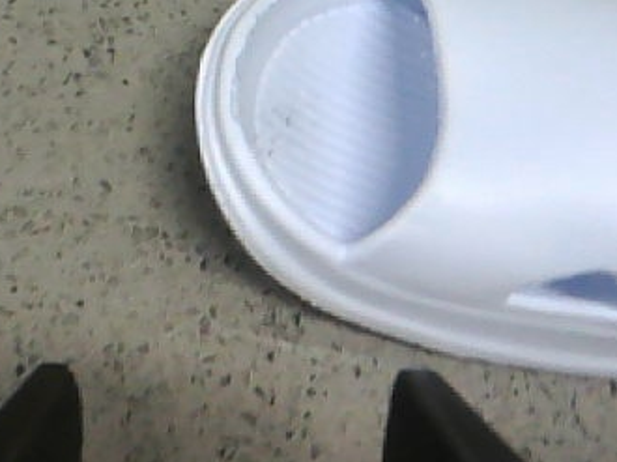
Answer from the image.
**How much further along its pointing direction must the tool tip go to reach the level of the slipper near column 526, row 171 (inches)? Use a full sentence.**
Measured along the approach axis, the fingertips are short of the slipper near column 526, row 171 by 3.2 inches.

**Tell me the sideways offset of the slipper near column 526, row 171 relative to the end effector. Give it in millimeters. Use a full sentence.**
The side offset from the fingertips to the slipper near column 526, row 171 works out to 60 millimeters to the right.

